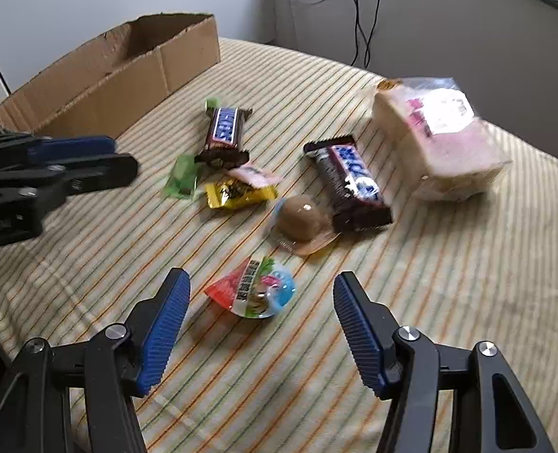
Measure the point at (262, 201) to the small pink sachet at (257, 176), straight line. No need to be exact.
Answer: Approx. 17 millimetres.
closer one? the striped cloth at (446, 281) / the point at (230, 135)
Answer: The striped cloth at (446, 281).
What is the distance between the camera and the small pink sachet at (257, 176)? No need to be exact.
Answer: Approx. 191 millimetres.
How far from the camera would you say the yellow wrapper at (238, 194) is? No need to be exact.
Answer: Approx. 187 millimetres.
